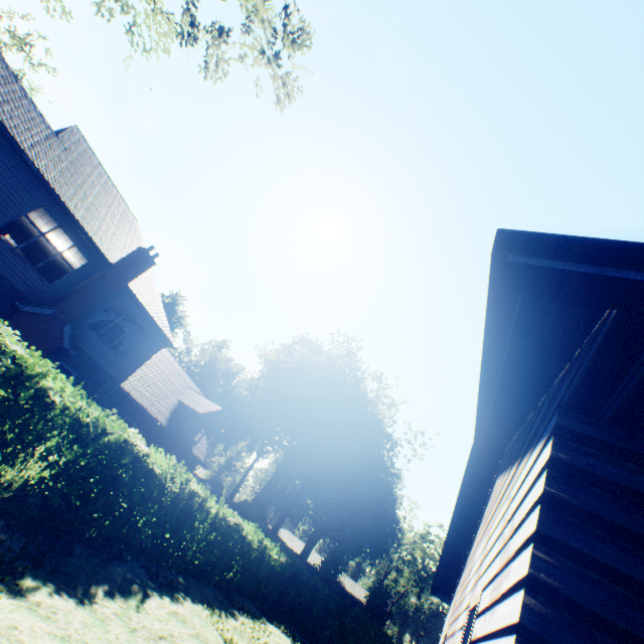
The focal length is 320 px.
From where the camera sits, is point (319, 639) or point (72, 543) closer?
point (72, 543)

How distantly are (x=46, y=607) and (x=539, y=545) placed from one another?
7.35 metres

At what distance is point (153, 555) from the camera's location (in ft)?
32.9

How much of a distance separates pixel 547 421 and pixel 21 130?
60.8ft

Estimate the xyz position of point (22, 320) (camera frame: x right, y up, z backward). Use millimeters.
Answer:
(-12202, 62, -13125)

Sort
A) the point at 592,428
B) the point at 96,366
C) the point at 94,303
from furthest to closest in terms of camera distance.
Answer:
the point at 96,366 → the point at 94,303 → the point at 592,428

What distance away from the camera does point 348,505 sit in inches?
1999

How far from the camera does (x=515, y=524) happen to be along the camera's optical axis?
8.30 ft

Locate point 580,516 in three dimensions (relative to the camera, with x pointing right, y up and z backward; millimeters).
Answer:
(1486, -1121, -1854)

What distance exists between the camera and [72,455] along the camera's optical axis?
7383 millimetres

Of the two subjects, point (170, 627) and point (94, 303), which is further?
point (94, 303)

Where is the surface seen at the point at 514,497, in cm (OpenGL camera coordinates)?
(182, -166, -305)

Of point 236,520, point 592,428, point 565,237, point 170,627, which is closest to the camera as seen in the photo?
point 565,237

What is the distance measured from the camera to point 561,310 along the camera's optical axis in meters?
1.95

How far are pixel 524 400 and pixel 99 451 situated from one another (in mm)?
8883

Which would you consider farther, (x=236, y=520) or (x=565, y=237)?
(x=236, y=520)

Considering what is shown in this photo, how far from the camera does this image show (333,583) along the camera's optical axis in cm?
2638

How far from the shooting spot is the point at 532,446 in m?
2.92

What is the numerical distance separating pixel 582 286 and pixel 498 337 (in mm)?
804

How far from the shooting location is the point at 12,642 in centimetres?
408

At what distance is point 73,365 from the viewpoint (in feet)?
51.3

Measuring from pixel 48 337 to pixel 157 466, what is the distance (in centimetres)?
910

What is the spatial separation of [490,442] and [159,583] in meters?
9.28
